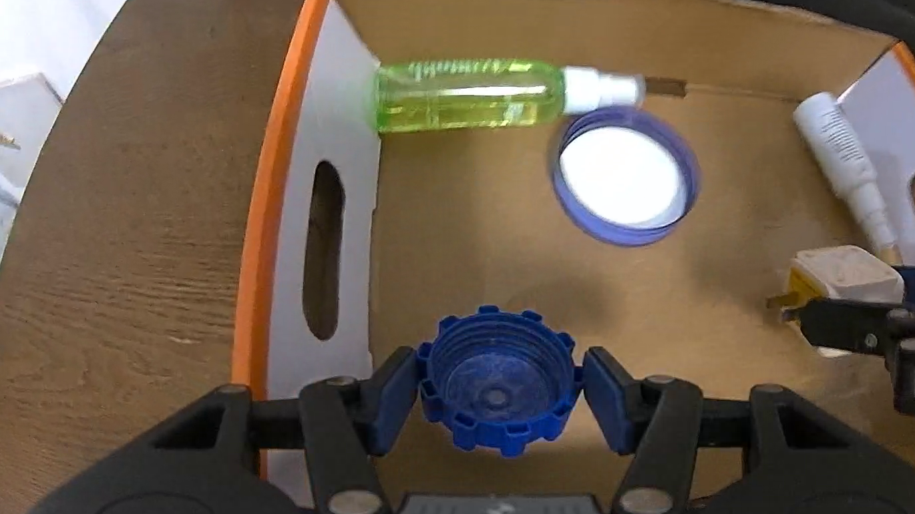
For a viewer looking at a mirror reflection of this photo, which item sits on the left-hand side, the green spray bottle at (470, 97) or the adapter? the adapter
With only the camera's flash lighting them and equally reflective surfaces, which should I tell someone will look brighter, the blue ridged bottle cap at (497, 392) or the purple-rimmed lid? the blue ridged bottle cap
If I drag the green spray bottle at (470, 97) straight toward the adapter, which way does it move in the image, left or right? right
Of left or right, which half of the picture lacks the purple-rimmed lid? left
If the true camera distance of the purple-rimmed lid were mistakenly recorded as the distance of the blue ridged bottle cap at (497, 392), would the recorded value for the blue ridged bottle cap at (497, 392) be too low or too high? too high
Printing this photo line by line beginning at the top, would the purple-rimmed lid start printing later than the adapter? no
